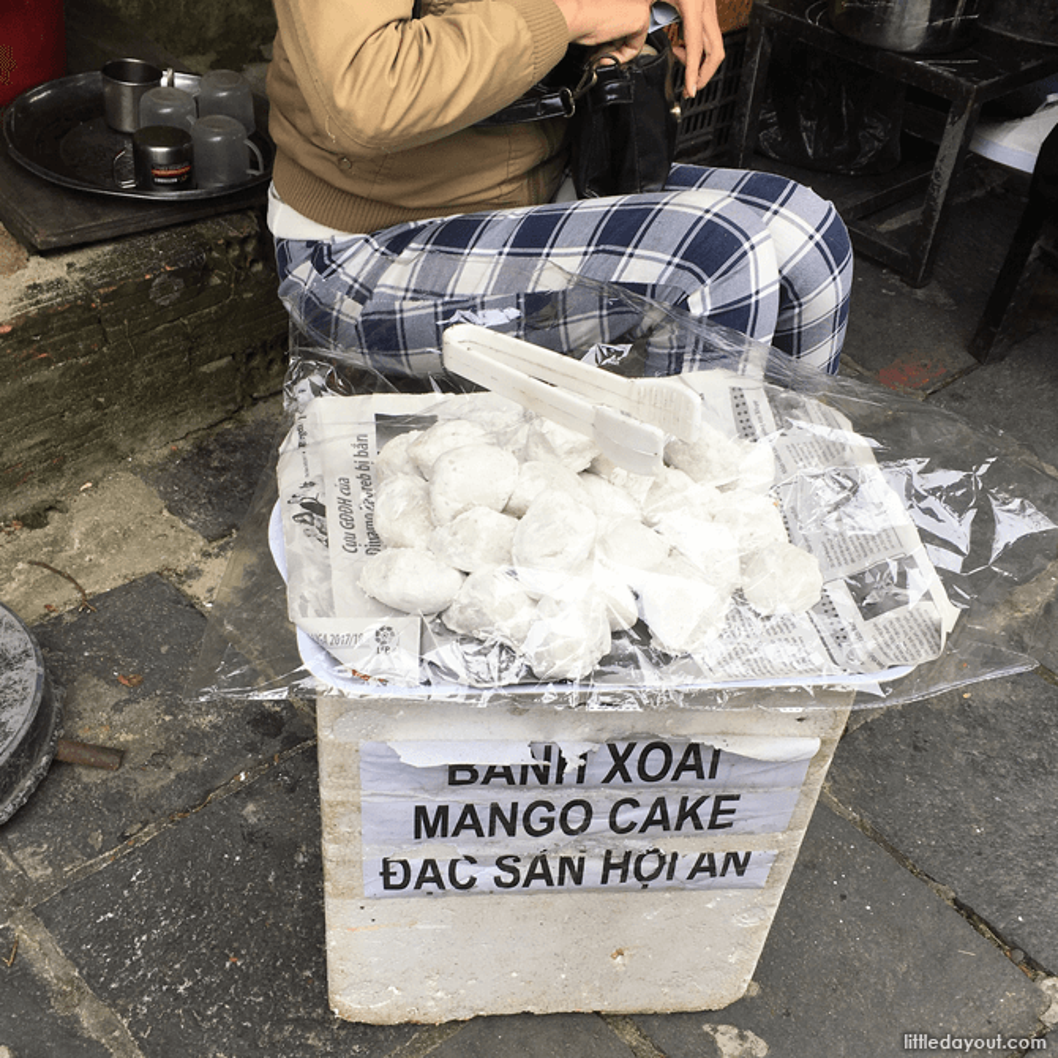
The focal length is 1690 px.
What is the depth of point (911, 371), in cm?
224.6
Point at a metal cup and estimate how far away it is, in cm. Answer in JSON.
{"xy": [157, 160], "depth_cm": 187.8}
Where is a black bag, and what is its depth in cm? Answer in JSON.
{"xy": [626, 125], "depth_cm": 158.2}
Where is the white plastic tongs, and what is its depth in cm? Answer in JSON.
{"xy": [578, 393], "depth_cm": 122.7}
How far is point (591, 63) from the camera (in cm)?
154.3
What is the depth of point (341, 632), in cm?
119.6
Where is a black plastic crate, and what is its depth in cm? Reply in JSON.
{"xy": [712, 109], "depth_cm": 250.1}
